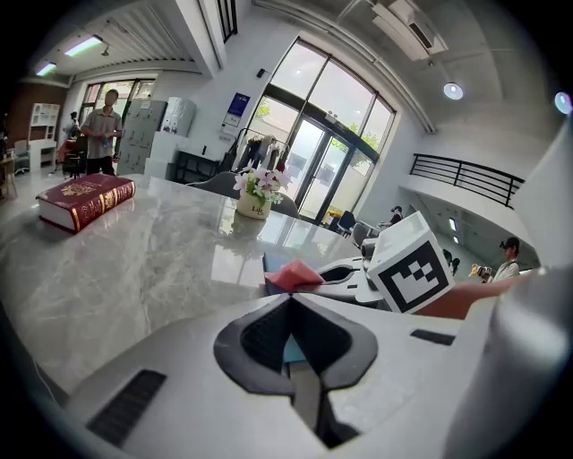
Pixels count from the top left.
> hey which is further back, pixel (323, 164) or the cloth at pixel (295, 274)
Pixel (323, 164)
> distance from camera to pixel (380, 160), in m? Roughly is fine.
3.12 metres
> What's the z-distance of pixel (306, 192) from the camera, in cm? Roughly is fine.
335 centimetres
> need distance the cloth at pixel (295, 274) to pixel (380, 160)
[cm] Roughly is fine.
436 centimetres
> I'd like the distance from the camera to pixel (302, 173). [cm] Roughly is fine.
318 centimetres
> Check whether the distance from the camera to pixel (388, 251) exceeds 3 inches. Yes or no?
Yes
